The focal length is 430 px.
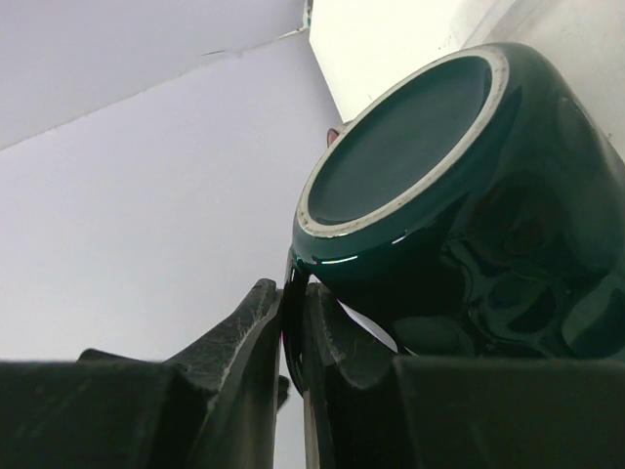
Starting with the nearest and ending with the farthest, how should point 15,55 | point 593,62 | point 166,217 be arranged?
point 593,62
point 15,55
point 166,217

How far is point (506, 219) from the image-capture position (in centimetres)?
9.5

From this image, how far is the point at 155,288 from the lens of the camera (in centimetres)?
76.0

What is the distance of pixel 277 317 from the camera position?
117mm

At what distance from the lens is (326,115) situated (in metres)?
0.796

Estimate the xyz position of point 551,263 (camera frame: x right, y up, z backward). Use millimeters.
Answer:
(56, -7, -100)

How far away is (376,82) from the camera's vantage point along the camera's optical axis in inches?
20.39

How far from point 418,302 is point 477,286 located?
14 mm

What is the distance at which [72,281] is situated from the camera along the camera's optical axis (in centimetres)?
74.8

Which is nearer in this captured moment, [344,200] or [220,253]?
[344,200]

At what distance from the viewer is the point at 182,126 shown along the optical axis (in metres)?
0.774

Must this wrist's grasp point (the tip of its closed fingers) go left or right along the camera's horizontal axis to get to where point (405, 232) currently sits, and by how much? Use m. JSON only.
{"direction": "right", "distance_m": 0.028}

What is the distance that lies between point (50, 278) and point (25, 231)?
97mm

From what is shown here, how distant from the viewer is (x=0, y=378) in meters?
0.031

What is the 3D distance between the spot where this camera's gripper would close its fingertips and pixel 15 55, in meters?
0.608

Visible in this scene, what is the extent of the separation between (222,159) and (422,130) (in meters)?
0.699

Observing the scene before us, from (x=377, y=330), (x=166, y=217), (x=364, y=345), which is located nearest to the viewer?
(x=364, y=345)

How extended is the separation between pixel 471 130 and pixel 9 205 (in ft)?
2.863

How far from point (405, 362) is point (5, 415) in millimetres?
30

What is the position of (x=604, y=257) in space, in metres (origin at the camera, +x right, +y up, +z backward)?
(0.071, -0.006, -0.103)

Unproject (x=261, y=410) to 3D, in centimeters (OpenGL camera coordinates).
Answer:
(-1.1, -3.7, -8.9)

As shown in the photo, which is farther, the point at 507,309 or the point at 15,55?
the point at 15,55

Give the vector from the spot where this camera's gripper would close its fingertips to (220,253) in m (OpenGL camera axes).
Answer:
(-0.161, -0.017, -0.622)

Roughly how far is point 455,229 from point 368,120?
2.35 inches

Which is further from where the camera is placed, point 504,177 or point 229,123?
point 229,123

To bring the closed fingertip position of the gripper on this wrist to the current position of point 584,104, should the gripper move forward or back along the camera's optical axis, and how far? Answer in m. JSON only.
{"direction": "forward", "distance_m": 0.077}

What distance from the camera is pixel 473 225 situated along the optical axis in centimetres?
9.4
